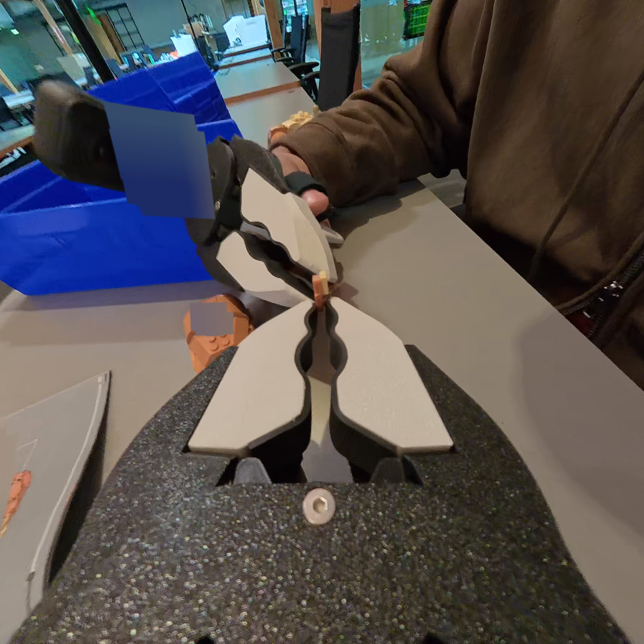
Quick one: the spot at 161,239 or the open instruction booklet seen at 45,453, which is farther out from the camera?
The spot at 161,239.
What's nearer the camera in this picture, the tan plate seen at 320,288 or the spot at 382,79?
The tan plate seen at 320,288.
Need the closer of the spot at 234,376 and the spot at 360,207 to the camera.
The spot at 234,376.
